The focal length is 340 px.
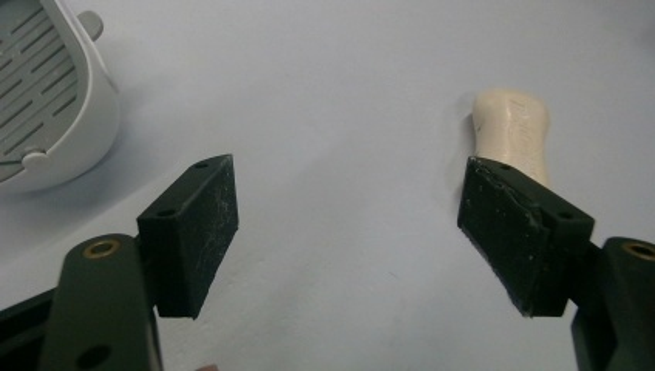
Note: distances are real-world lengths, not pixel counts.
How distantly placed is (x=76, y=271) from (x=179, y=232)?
0.064 feet

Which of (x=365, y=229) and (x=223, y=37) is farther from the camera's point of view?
(x=223, y=37)

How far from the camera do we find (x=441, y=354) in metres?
0.175

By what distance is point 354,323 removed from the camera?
176 mm

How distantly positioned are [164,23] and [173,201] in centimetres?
22.5

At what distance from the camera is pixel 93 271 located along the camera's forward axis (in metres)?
0.064

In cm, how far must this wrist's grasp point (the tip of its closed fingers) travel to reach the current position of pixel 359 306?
10.1

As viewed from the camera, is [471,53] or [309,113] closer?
[309,113]

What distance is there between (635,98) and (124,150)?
388 millimetres

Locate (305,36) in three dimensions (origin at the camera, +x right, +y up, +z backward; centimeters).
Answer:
(-1.7, 11.5, -25.7)

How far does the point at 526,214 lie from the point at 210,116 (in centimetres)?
19.3

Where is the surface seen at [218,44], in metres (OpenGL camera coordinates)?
(-0.080, 0.104, -0.244)

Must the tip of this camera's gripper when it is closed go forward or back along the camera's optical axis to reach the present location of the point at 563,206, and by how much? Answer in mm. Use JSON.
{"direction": "back", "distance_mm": 32}

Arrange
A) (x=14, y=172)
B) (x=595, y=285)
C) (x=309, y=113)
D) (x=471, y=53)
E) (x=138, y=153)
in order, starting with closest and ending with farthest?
1. (x=595, y=285)
2. (x=14, y=172)
3. (x=138, y=153)
4. (x=309, y=113)
5. (x=471, y=53)

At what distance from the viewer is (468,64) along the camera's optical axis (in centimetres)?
26.7

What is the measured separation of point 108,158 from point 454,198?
0.701ft

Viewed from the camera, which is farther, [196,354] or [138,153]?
[138,153]

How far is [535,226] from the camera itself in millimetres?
74

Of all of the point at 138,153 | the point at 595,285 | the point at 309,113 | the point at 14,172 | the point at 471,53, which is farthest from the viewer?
the point at 471,53

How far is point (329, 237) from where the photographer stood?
19.4cm

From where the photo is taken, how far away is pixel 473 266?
0.197 m

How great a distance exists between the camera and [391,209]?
0.677 feet

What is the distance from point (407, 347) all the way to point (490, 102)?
0.518 ft

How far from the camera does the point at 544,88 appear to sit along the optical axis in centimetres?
26.6

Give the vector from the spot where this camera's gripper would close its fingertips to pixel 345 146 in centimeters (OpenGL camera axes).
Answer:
(0.7, 2.1, -11.3)

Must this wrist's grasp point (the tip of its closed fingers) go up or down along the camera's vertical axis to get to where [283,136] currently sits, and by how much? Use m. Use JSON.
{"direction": "up", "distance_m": 0.027}

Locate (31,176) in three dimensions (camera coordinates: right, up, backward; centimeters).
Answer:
(-14.1, 0.4, -15.8)
